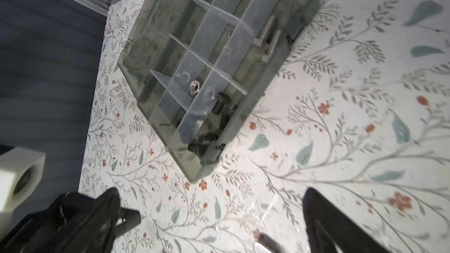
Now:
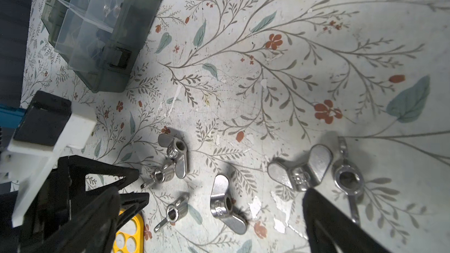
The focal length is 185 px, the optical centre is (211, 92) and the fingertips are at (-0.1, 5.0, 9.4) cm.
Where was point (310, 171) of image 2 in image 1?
out of view
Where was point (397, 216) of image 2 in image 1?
out of view
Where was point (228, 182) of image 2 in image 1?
out of view
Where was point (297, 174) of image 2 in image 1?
out of view
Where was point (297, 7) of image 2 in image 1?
[434, 178]
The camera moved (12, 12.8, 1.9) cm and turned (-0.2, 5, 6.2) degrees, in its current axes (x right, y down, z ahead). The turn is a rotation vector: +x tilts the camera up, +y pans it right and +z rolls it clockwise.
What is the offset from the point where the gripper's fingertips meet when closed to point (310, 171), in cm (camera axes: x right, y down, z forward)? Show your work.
In image 1: out of view, so can't triangulate
Estimated depth ≈ 14.2 cm
Right of the camera ≈ 7.6 cm
Down from the camera ≈ 5.7 cm
Offset = (right, down, depth) − fingertips = (7.6, 5.7, 14.2) − (-0.1, 5.0, 9.4) = (7.7, 0.7, 4.8) cm
Between the fingers? no
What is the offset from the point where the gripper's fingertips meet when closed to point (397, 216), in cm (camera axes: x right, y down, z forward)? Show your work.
In image 1: out of view, so can't triangulate
Estimated depth ≈ 12.5 cm
Right of the camera ≈ 12.7 cm
Down from the camera ≈ 7.9 cm
Offset = (right, down, depth) − fingertips = (12.7, 7.9, 12.5) − (-0.1, 5.0, 9.4) = (12.8, 2.9, 3.1) cm
Between the fingers? no
